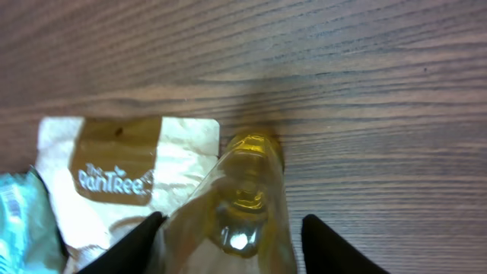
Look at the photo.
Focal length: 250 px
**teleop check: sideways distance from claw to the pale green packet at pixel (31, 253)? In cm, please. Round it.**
left 17 centimetres

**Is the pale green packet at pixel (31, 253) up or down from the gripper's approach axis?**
down

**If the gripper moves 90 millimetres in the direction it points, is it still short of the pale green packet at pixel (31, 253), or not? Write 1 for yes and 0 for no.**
0

